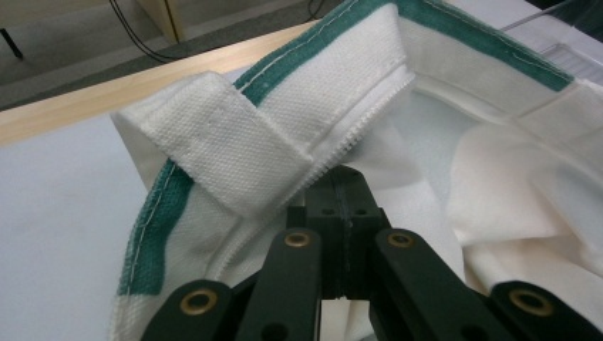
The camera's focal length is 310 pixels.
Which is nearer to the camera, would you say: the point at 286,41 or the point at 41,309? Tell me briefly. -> That would be the point at 41,309.
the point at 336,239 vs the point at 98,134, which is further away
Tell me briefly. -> The more distant is the point at 98,134.
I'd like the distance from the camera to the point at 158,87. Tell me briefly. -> Maybe 35.0cm.
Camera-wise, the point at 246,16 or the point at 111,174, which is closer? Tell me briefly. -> Going with the point at 111,174.
